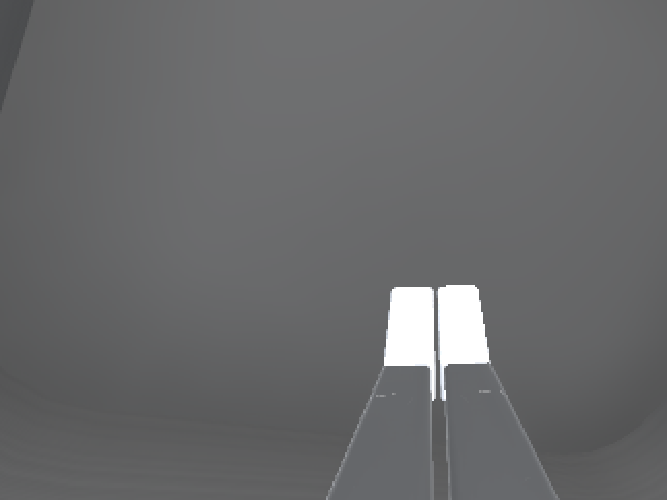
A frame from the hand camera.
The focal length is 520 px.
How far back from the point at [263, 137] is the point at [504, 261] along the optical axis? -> 0.022 meters
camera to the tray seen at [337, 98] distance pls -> 0.113 meters
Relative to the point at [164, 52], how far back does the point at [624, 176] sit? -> 0.027 meters
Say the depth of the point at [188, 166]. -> 0.115 meters
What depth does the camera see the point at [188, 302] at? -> 0.128 meters
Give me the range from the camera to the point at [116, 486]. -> 0.119 meters
